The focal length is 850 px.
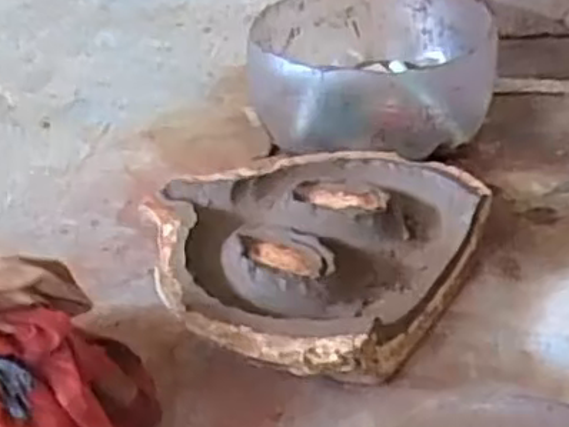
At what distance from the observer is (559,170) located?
2.732ft

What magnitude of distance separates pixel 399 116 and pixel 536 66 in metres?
0.254

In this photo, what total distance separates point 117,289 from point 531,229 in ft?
1.192

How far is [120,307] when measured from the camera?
2.282 ft

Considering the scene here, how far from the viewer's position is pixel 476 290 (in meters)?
0.702

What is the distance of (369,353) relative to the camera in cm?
57.2

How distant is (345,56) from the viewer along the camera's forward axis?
3.179ft

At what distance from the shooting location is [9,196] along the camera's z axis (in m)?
0.846

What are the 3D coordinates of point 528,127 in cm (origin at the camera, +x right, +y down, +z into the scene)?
(25.1, -8.8, 91.1)

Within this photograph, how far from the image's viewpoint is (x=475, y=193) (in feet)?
2.289

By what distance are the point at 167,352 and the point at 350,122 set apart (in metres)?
0.268

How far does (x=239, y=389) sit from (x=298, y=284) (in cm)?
8.8

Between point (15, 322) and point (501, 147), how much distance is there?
1.769 ft

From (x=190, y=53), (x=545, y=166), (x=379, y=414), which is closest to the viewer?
(x=379, y=414)

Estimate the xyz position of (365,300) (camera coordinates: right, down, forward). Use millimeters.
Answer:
(59, 64, 636)

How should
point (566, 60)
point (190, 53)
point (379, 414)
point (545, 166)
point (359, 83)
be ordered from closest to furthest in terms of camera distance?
point (379, 414), point (359, 83), point (545, 166), point (566, 60), point (190, 53)

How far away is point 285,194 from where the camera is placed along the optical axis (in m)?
0.725

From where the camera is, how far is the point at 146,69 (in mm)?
1093

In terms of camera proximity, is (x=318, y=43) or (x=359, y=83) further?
(x=318, y=43)

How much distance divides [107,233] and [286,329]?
27.1 centimetres

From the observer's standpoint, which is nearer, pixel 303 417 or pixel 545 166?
pixel 303 417

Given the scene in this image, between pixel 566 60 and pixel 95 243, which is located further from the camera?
pixel 566 60

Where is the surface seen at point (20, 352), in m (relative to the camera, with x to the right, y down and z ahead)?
(-0.164, 0.087, 0.520)
